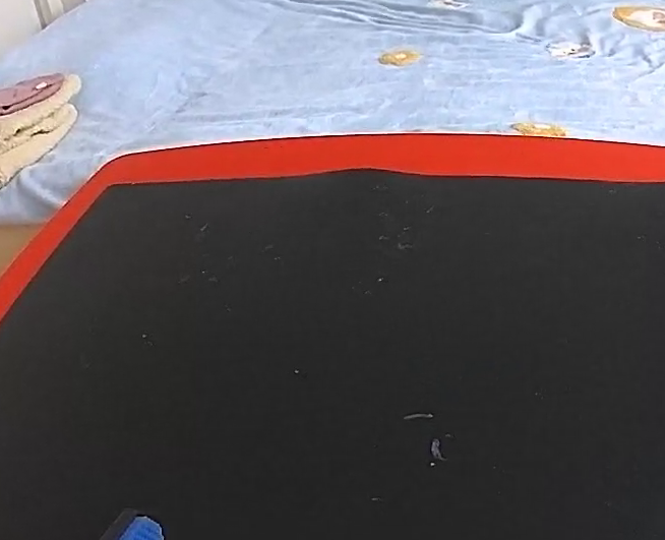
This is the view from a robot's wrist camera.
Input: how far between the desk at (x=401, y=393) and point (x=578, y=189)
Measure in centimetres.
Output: 25.6 cm.
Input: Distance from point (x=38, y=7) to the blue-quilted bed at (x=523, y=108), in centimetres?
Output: 180.7 cm.
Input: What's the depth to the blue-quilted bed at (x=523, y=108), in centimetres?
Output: 77.0 cm.
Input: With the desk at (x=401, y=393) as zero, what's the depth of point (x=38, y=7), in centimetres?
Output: 149.2 cm.
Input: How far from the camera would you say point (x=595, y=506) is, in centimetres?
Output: 27.7 cm.
